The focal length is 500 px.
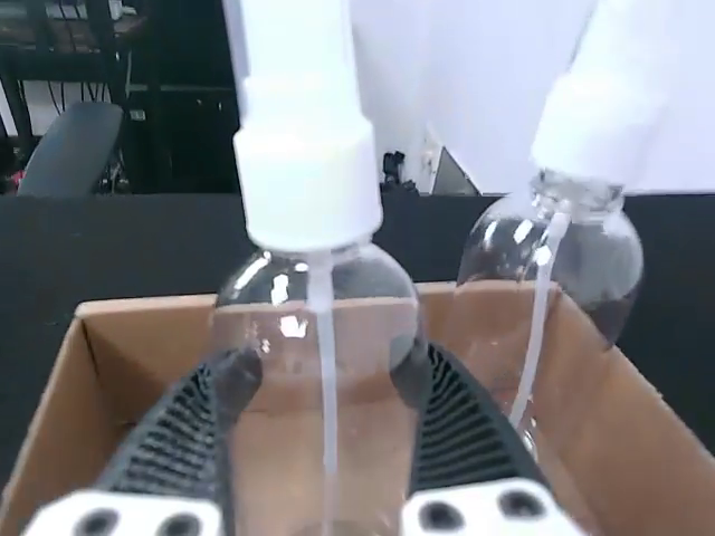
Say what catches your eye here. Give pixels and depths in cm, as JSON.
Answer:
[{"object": "capped bottle", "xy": [318, 303], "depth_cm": 9.5}, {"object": "cardboard box", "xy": [102, 336], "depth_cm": 15.8}]

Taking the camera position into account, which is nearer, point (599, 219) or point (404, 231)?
point (599, 219)

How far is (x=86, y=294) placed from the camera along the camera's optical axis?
0.22 metres

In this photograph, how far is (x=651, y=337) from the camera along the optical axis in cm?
22.6

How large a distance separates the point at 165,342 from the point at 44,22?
112.3cm

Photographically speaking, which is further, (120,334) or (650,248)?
(650,248)

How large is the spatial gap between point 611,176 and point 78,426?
0.15 meters

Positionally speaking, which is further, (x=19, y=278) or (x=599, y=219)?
(x=19, y=278)

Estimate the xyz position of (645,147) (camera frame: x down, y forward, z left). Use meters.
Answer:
(-0.023, 0.096, -0.052)

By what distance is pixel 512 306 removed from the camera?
0.393 feet

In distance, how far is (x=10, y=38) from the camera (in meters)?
0.98

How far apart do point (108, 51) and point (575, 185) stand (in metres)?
1.13

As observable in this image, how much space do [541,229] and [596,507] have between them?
10.7 centimetres

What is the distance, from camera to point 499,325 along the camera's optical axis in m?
0.12

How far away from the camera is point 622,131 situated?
93 mm

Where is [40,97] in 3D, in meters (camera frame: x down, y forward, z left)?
(-0.466, 1.374, 0.891)

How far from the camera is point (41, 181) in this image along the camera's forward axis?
504mm

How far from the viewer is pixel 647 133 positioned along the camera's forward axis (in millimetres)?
94
